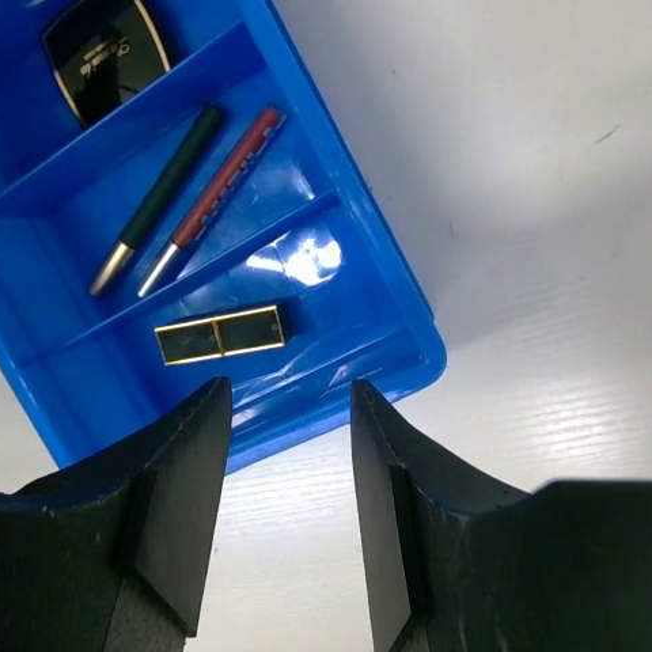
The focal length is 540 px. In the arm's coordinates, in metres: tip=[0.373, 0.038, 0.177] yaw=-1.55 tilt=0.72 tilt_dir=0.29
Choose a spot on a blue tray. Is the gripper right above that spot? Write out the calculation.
Blue tray: pixel (21, 197)
Spot straight below the gripper: (365, 308)
Offset right in the image ≈ -0.177 m
Offset up in the image ≈ 0.060 m
Image right, in the arm's axes = (cos(yaw), sin(yaw)) = (cos(-1.55), sin(-1.55)) = (0.021, -1.000)
Image up, in the arm's axes = (-sin(yaw), cos(yaw)) = (1.000, 0.021)
Move = offset right * image right + offset up * image up = -0.177 * (0.021, -1.000) + 0.060 * (1.000, 0.021) = (0.056, 0.178) m
New position = tip + move = (0.373, 0.038) + (0.056, 0.178) = (0.429, 0.216) m
Distance to move = sqrt(0.056^2 + 0.178^2) = 0.187 m
Lined up (within 0.02 m)? 0.187 >= 0.02, so no
